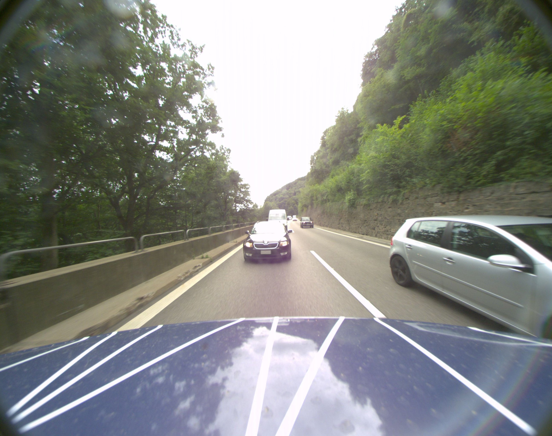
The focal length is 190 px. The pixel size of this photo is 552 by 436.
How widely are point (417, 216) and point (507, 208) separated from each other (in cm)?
347

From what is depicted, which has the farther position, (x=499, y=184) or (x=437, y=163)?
(x=437, y=163)

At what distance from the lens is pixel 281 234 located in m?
9.66

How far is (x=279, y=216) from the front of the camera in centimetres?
2263

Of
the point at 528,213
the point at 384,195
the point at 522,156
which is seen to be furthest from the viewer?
the point at 384,195

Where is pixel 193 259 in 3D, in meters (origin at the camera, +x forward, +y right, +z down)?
(7.33, -3.15, 1.50)

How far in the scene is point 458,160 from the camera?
719 cm

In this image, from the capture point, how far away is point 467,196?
264 inches

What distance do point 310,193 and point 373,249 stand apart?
42.8 m

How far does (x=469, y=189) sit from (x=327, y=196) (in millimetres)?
22438

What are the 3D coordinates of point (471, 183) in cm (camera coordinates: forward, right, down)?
(685, 688, -130)

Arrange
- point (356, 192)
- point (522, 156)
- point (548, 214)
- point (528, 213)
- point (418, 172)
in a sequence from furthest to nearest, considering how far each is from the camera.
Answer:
point (356, 192) > point (418, 172) > point (522, 156) > point (528, 213) > point (548, 214)

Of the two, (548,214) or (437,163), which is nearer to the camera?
(548,214)

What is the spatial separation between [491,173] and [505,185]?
589mm

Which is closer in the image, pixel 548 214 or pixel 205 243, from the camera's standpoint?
pixel 548 214

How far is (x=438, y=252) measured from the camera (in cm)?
444

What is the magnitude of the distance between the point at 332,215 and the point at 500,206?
1838 centimetres

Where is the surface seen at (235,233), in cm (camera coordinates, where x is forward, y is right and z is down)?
(1457, -311, 98)

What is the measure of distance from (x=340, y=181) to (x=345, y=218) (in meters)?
5.47

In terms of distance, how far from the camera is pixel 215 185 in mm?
25815

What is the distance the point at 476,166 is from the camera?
6.54 metres

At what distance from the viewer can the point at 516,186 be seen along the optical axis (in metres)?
5.34

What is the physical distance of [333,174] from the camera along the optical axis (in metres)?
39.9
